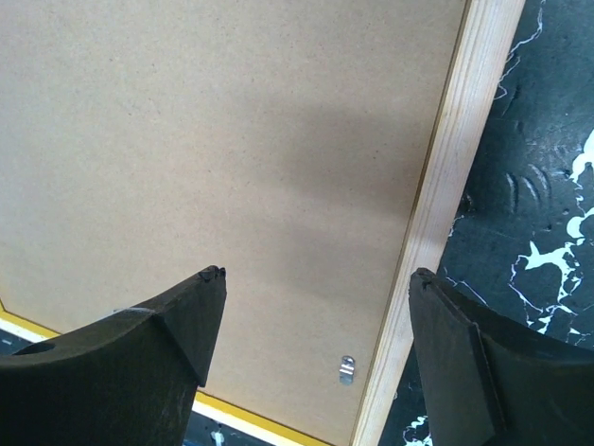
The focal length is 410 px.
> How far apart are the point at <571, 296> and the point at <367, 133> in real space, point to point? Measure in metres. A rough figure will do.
roughly 0.12m
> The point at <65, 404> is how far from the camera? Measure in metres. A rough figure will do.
roughly 0.06m
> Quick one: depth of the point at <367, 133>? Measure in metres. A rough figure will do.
roughly 0.17m
